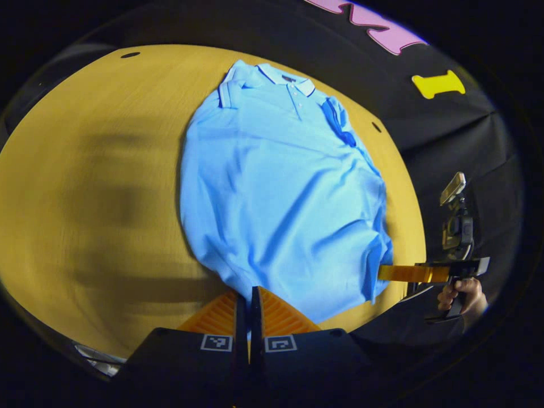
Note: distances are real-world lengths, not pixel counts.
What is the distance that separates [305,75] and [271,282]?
64.5 cm

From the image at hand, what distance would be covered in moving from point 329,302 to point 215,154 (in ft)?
0.81

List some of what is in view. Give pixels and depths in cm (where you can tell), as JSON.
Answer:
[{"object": "desk", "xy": [76, 187]}, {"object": "shirt", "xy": [280, 192], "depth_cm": 21.0}]

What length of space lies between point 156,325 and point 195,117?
0.26 meters

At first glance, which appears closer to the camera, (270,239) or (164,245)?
(164,245)

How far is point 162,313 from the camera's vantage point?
0.356ft

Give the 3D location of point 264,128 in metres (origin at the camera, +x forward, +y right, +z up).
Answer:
(0.236, -0.008, 0.120)

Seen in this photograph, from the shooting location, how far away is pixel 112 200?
0.12 metres

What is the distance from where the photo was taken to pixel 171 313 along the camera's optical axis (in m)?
0.11

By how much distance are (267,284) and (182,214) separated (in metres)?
0.11

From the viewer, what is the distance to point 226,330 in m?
0.07

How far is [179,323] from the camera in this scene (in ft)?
0.37

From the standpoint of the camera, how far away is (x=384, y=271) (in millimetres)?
246

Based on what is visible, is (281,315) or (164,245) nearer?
(281,315)

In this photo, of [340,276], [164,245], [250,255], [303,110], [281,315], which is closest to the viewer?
[281,315]

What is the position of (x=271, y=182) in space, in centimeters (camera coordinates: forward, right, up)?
(21.0, 0.0, 2.8)

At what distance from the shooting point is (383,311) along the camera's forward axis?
10.20 inches

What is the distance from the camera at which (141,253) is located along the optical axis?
118 millimetres
